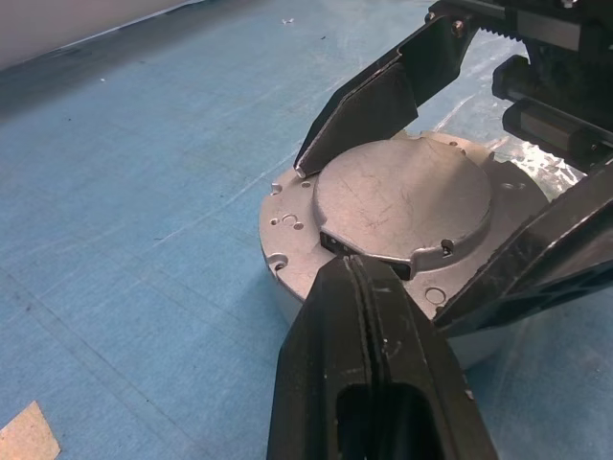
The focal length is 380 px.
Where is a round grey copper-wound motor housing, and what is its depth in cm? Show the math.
Location: (426, 203)
Opposite edges: (267, 265), (543, 193)
Size in the image = √((543 − 267)² + (265 − 193)²) = 285 px
Real size ≈ 8.9 cm
Distance = focal length × real size ÷ size in the image = 380 × 8.9 ÷ 285 = 11.9 cm
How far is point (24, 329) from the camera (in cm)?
15.1
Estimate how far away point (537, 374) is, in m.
0.12
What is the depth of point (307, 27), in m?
0.40
